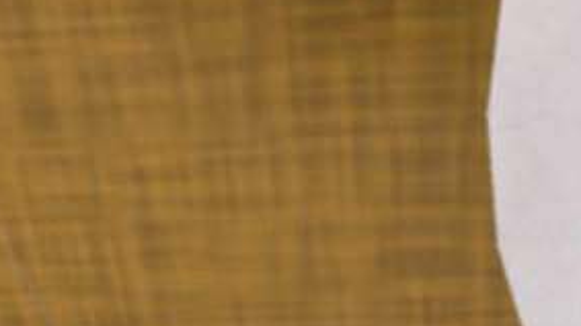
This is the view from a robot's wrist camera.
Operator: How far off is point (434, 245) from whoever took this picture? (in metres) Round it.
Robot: about 0.13 metres
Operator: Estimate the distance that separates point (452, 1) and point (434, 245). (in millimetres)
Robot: about 34 millimetres
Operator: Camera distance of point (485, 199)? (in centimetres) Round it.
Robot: about 13 centimetres
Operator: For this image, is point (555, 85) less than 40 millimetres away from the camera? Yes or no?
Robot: no
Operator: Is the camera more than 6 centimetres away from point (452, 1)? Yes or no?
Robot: yes
